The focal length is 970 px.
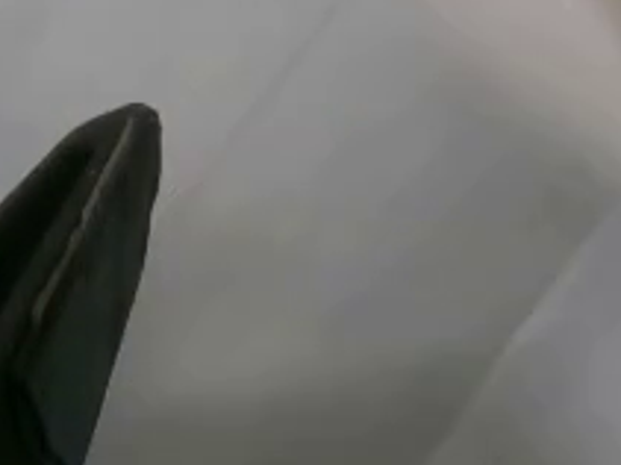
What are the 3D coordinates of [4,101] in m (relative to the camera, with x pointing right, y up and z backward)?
(-0.188, 0.084, -0.635)

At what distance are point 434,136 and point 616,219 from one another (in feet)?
0.819

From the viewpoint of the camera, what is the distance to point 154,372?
0.800 m

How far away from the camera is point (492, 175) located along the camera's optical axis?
0.828 metres

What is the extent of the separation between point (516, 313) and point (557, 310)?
43mm

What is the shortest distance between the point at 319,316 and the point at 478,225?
0.530 ft

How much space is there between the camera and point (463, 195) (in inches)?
32.60

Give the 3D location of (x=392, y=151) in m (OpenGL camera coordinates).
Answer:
(0.068, 0.065, -0.772)

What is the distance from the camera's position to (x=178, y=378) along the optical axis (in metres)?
0.813

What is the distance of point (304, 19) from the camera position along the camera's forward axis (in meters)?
0.678

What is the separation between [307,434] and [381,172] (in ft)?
0.898

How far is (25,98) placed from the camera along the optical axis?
63.9 centimetres

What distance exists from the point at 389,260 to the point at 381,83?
173 millimetres

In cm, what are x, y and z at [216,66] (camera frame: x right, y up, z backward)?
(-6.2, 11.5, -67.6)

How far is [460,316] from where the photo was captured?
3.000 feet

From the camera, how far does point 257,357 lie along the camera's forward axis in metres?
0.838

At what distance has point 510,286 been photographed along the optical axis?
0.920 meters
